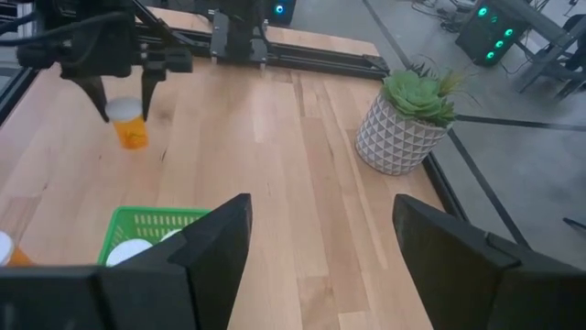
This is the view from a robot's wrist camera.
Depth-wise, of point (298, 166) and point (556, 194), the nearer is point (298, 166).
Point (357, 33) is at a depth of 3043 millimeters.
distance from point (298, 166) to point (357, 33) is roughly 2936 millimeters
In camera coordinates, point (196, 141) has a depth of 502 millimeters.
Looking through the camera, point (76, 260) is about 346 millimeters away.
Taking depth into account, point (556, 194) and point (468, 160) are 661 millimeters apart.
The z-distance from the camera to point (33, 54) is 312 millimeters.
